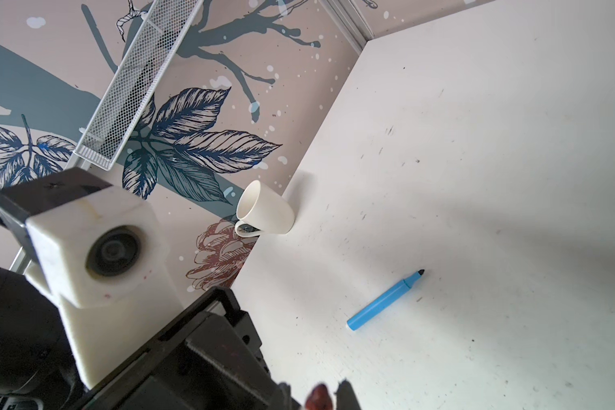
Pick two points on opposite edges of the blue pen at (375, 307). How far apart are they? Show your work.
Real size ≈ 11.7 cm
Opposite edges: (349, 327), (424, 270)
Apparent size = √((424 - 349)² + (327 - 270)²) = 94 px
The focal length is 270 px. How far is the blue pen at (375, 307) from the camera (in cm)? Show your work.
Depth = focal length · real size / apparent size = 270 · 11.7 / 94 = 33.6 cm
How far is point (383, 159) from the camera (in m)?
0.456
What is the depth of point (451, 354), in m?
0.277
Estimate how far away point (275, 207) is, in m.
0.542
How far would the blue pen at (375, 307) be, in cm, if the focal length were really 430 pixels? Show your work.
Depth = focal length · real size / apparent size = 430 · 11.7 / 94 = 53.5 cm
